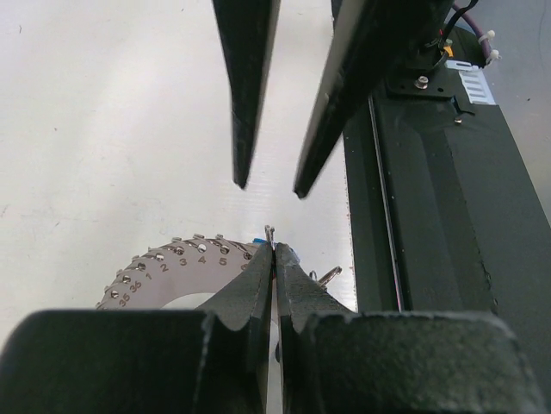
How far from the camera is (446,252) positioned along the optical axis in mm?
260

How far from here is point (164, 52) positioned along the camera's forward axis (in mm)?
355

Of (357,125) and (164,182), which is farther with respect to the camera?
(357,125)

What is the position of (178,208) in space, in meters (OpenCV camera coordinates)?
(-0.077, -0.003, 0.263)

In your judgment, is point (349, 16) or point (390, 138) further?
point (390, 138)

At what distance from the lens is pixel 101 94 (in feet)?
1.046

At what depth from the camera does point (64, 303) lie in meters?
0.222

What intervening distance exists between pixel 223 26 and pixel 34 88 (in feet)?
1.071

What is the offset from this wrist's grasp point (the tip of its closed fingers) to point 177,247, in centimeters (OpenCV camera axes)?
(-4.4, -0.1, 0.7)

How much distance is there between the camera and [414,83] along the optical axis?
0.350 meters

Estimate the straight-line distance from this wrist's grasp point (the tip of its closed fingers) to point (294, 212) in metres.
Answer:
0.121

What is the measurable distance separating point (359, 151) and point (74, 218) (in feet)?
0.800

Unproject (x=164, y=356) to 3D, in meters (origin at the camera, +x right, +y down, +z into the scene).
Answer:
(-0.011, 0.013, 0.031)

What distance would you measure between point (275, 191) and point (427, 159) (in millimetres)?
143

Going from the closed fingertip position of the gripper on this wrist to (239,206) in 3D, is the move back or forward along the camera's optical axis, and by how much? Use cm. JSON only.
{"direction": "forward", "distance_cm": 11.8}

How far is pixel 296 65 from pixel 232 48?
297 millimetres

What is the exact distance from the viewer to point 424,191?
0.288m

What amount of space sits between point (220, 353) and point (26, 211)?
0.927 feet

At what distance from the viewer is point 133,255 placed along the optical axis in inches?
9.49

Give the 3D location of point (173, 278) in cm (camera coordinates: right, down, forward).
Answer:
(-4.9, 3.1, 15.8)

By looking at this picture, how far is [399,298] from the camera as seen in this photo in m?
0.243

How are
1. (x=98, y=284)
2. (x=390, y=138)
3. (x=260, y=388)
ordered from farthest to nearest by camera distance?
(x=390, y=138) > (x=98, y=284) > (x=260, y=388)

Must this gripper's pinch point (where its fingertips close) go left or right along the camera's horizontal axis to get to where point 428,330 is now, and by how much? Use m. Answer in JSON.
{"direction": "right", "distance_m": 0.016}

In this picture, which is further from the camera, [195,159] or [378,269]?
[195,159]

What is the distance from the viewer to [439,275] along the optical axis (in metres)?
0.249

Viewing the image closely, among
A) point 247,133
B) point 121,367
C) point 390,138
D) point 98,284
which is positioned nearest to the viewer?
point 121,367

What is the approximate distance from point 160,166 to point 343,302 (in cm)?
18.2
